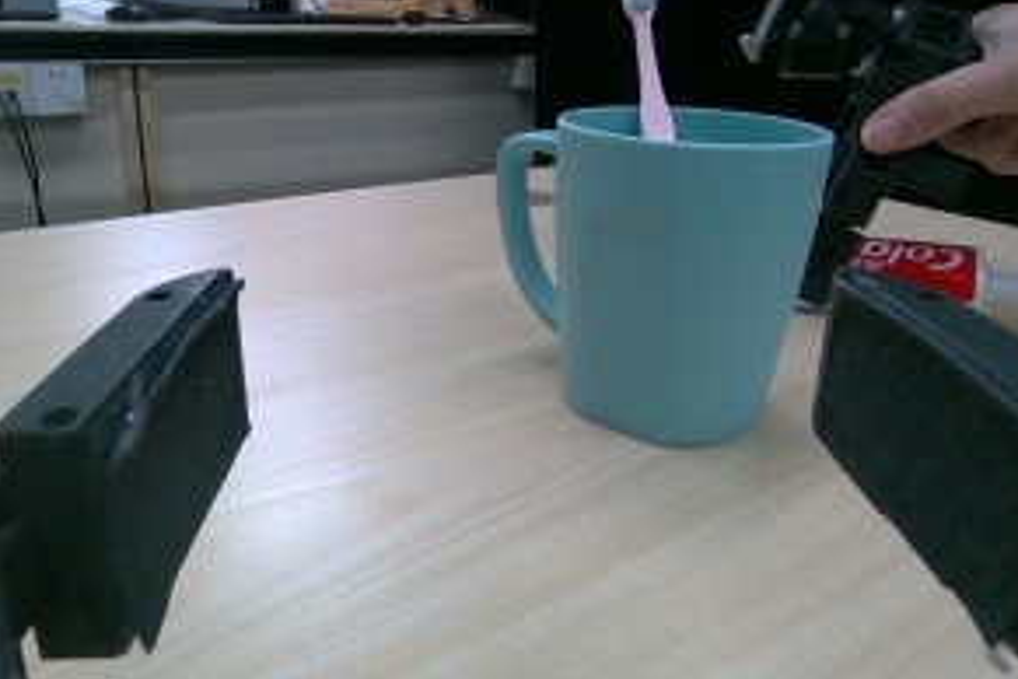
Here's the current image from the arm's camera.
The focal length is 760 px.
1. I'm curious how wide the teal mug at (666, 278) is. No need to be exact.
The estimated width of the teal mug at (666, 278) is 4 inches.
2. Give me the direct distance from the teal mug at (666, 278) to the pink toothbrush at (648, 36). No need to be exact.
A string stretched from the teal mug at (666, 278) to the pink toothbrush at (648, 36) would measure 4 inches.
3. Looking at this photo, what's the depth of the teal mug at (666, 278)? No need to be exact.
As far as I can tell, the teal mug at (666, 278) is 9 inches from the camera.
